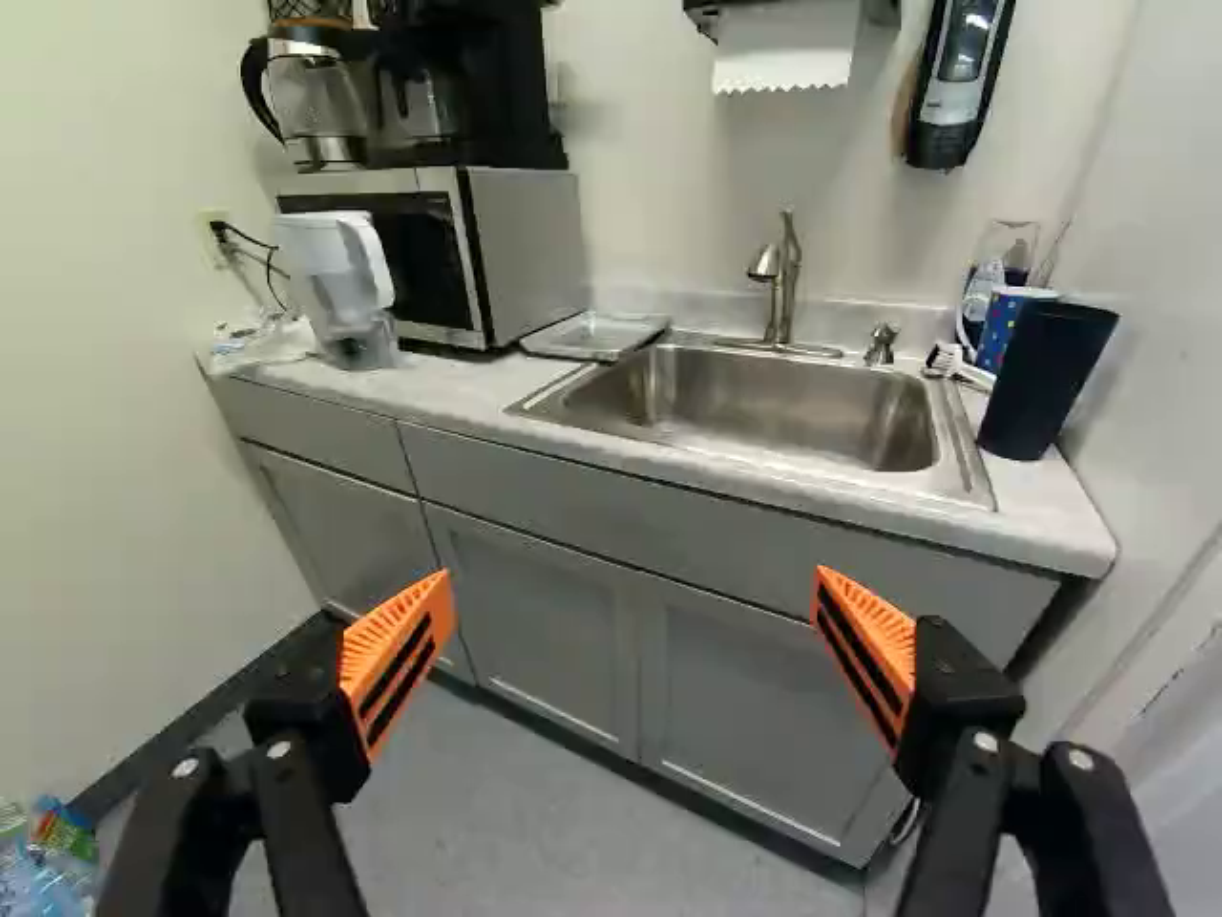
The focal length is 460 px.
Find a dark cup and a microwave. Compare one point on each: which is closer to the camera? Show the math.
Dark cup: pixel (1058, 342), depth ≈ 45.1 cm
Microwave: pixel (482, 243), depth ≈ 74.1 cm
Compare the depths: 45.1 < 74.1
Closer: dark cup
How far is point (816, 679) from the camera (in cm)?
64.0
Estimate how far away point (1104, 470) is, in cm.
45.6
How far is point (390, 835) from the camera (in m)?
0.872
